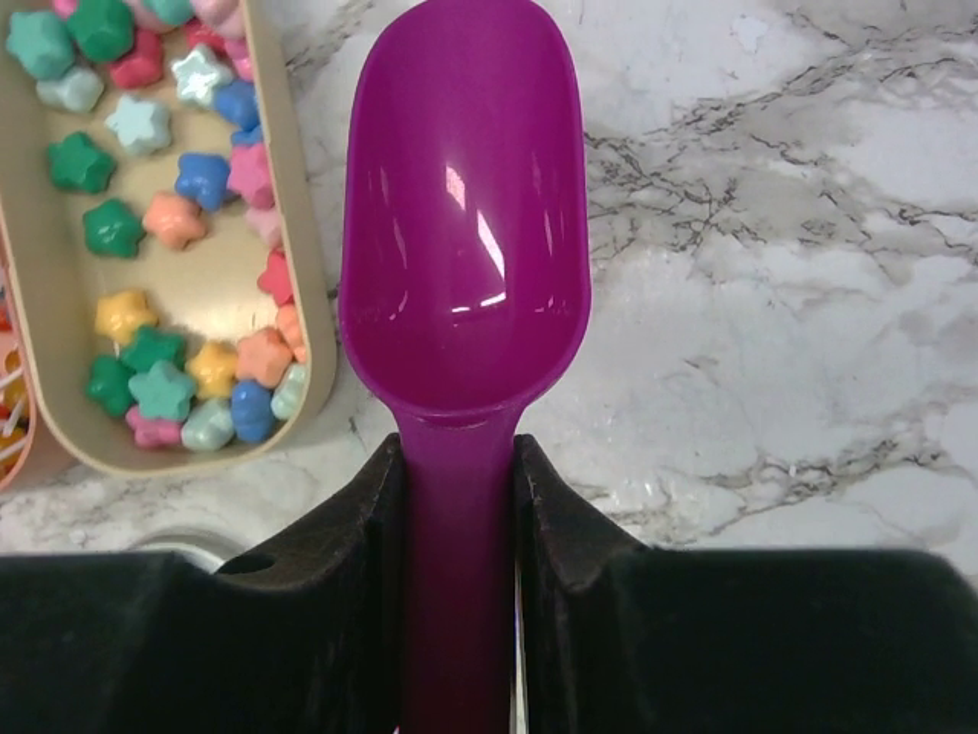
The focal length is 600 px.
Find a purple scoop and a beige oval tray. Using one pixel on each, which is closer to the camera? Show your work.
Purple scoop: pixel (466, 282), depth ≈ 15.4 cm
Beige oval tray: pixel (202, 289), depth ≈ 24.5 cm
Compare the depths: 15.4 < 24.5
Closer to the camera: purple scoop
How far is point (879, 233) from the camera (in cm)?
24.4
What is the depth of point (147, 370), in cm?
23.1
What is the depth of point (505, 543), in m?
0.12
